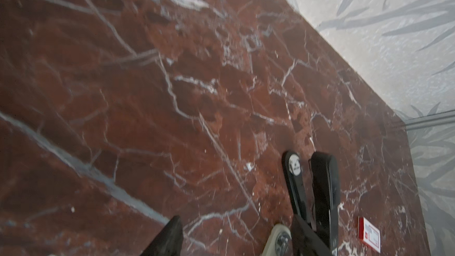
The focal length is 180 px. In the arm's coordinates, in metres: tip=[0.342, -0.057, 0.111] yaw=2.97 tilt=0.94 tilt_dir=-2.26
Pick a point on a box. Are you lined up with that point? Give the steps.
Box: at (369, 235)
Where the gripper would land if lowered straight down: (177, 209)
Gap right in the image ≈ 0.381 m
Gap up in the image ≈ -0.067 m
Image right, in the arm's axes = (cos(yaw), sin(yaw)) = (cos(2.97), sin(2.97)) = (-0.985, 0.171)
Image up, in the arm's axes = (-sin(yaw), cos(yaw)) = (-0.171, -0.985)
Move = gap right × image right + gap up × image up = 0.381 × (-0.985, 0.171) + (-0.067) × (-0.171, -0.985) = (-0.364, 0.131) m
New position = tip + move = (0.342, -0.057) + (-0.364, 0.131) = (-0.022, 0.074) m
Length of the move = √((-0.364)² + 0.131²) = 0.387 m
Lined up (within 0.02 m)? 0.387 ≥ 0.02, so no
